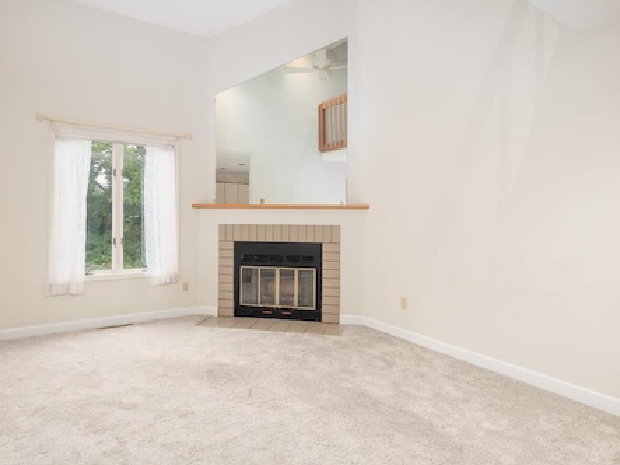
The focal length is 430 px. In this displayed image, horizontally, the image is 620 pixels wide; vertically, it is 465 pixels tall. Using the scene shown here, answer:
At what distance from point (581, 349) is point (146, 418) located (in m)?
2.52

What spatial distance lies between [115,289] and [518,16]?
4.22 meters

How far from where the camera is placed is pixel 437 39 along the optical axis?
3474 millimetres

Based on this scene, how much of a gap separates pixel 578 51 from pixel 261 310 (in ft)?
11.6

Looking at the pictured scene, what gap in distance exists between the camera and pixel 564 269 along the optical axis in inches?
105

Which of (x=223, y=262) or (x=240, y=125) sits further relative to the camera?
(x=240, y=125)

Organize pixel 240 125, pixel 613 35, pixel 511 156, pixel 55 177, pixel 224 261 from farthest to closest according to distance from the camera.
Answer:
pixel 240 125 > pixel 224 261 > pixel 55 177 > pixel 511 156 > pixel 613 35

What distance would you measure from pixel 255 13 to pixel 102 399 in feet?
13.2

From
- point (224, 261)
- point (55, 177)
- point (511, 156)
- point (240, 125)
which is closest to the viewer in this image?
point (511, 156)

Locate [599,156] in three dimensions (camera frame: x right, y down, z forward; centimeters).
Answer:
(163, -43, 248)

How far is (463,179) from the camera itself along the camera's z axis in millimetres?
3296

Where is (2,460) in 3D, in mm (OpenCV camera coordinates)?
(-1364, 1006, 1890)

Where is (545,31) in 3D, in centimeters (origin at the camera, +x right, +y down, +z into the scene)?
(146, -125, 272)

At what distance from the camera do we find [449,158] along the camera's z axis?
3.41m

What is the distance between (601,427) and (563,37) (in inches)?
87.0

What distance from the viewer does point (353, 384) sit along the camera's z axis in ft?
9.21

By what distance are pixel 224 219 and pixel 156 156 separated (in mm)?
996

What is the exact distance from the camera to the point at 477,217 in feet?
10.5

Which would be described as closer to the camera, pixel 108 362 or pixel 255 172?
pixel 108 362

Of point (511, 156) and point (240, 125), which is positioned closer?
point (511, 156)

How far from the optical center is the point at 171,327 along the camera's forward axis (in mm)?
4294

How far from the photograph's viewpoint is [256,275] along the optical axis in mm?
4707

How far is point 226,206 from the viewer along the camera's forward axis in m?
4.73
